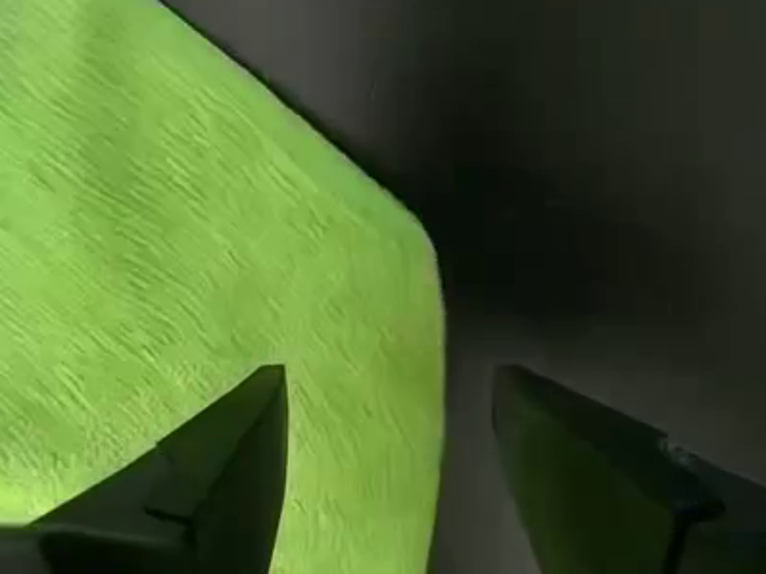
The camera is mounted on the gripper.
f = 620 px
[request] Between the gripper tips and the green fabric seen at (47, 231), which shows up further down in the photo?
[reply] The gripper tips
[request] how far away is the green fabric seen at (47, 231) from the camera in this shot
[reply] About 13.4 centimetres
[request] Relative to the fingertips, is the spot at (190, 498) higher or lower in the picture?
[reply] Lower
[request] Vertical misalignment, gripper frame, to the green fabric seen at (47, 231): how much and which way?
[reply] Up 2.3 centimetres
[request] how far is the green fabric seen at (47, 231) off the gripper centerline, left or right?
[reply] Left 7.3 centimetres
